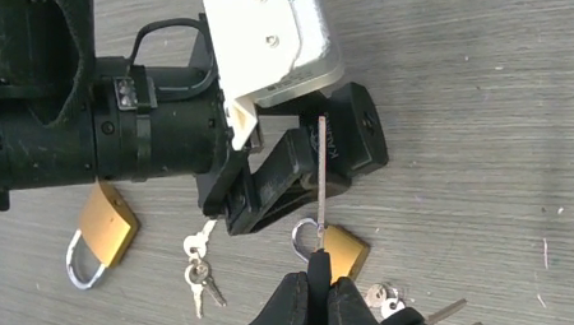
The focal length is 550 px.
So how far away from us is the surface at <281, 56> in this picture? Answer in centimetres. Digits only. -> 21.9
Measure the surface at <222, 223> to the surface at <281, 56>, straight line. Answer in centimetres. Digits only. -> 24.3
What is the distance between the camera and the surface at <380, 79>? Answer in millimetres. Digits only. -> 369
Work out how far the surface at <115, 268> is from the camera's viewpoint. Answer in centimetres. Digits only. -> 51.3
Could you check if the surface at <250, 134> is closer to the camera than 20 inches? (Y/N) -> Y
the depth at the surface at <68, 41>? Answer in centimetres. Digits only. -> 22.0
